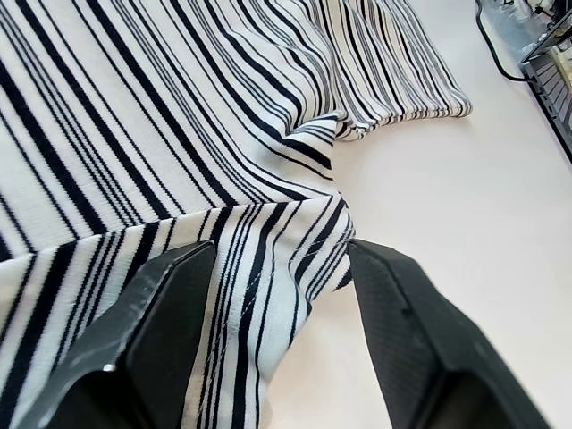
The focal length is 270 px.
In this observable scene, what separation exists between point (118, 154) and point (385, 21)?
0.846 feet

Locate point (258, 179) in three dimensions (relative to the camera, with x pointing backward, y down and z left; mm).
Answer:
(-120, -23, 11)

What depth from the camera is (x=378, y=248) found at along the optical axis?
8.3 centimetres

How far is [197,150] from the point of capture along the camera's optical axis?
4.50 inches

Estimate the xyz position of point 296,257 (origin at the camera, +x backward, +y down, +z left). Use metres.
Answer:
(-0.115, 0.012, -0.005)

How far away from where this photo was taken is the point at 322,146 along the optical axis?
130 millimetres

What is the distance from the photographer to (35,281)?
0.073 metres

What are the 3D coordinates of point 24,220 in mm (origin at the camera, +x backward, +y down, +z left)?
(-76, -3, 74)

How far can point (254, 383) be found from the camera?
0.311ft

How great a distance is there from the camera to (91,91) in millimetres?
100

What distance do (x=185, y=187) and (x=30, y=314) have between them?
0.196ft

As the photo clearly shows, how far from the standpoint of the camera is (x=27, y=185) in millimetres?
80

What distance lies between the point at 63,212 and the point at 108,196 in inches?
0.53

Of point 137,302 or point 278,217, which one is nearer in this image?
point 137,302

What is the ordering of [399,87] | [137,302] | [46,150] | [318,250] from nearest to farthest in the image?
[137,302]
[46,150]
[318,250]
[399,87]

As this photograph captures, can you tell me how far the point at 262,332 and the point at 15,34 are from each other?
137 millimetres

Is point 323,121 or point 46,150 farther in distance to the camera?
point 323,121

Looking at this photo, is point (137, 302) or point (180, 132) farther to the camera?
point (180, 132)

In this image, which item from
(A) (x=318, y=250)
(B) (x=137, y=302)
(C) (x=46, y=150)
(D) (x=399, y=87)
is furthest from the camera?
(D) (x=399, y=87)

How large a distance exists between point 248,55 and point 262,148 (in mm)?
57

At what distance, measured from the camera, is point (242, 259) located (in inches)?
4.13

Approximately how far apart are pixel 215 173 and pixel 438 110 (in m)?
0.230

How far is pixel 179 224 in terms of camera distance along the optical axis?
9.8cm
